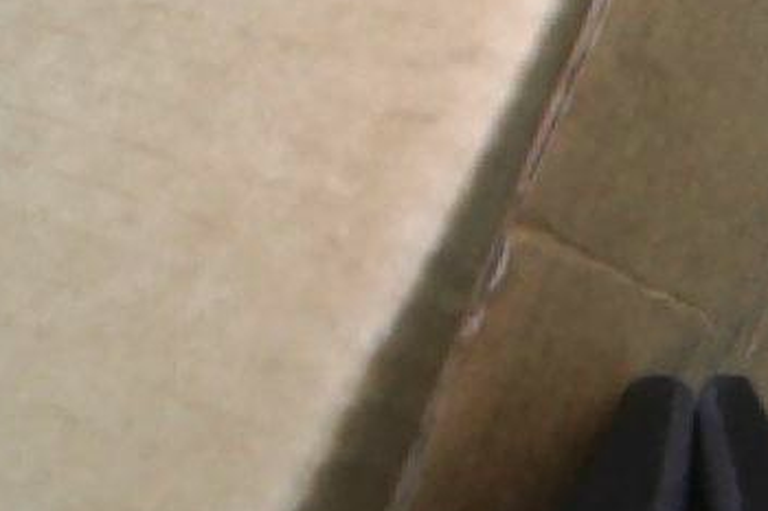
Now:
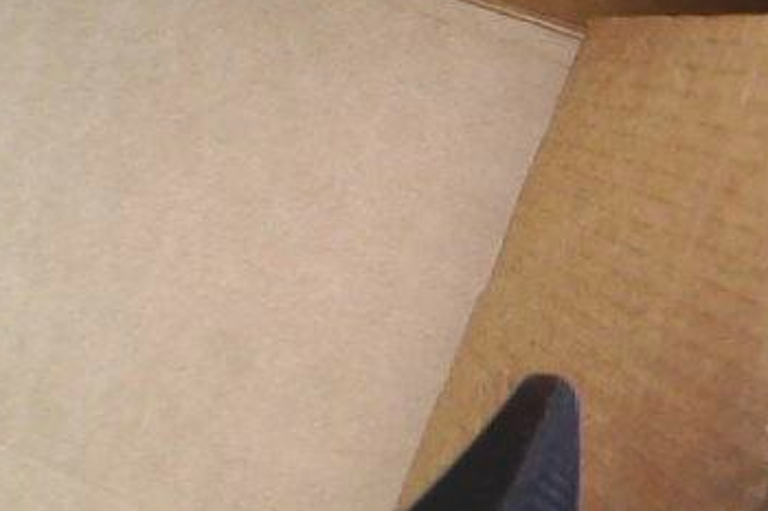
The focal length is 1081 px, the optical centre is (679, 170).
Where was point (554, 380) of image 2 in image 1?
on the gripper
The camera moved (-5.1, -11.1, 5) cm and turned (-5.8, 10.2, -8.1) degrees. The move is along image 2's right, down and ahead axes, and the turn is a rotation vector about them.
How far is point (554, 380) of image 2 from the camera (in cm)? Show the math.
Match in image 1: it moves with the camera, so can't triangulate
Estimated depth ≈ 11.6 cm
